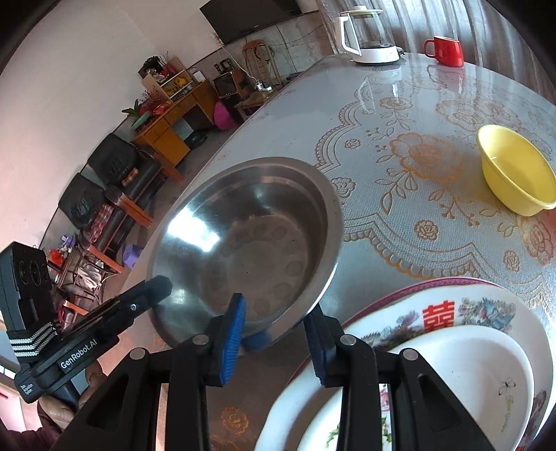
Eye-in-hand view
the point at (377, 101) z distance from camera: 260 millimeters
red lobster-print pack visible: N
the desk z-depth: 160 millimeters
